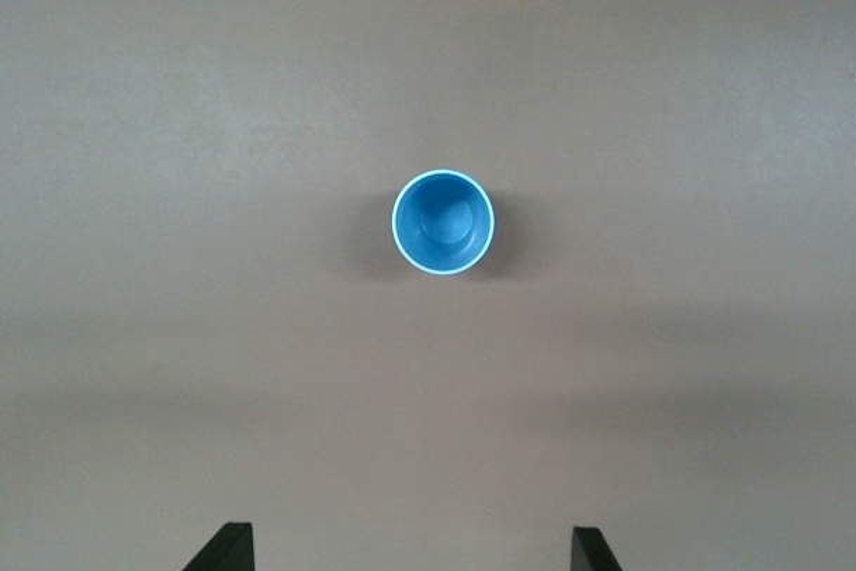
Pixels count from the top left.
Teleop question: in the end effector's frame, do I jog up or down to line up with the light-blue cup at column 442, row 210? It's up in the gripper's frame.
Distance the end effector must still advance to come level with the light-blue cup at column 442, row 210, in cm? 36 cm along the approach axis.
